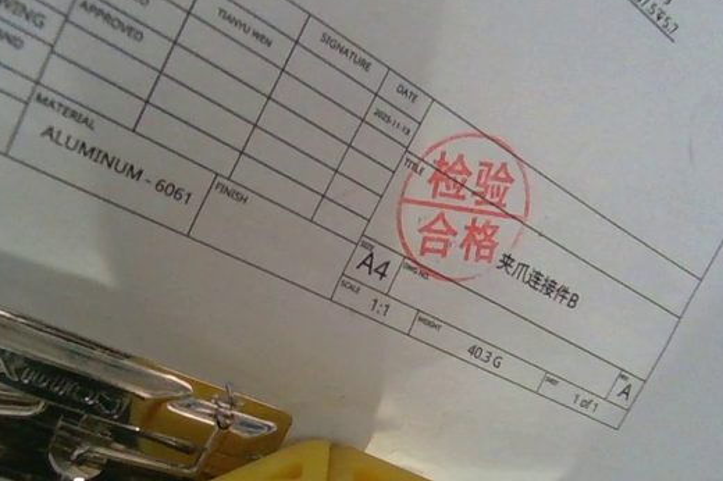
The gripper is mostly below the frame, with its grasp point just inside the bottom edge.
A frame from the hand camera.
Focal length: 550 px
- Which way should you move, and how far in each direction, so you point directly at the chrome spring clip at (59, 392)?
- Shift 0.036 m to the left and 0.027 m up.
- I need the offset from my fingertips to the round red stamp at (462, 205) along my own left/right, up/down and forward/back axes.
- About 0.021 m to the right, 0.045 m up and 0.013 m forward.
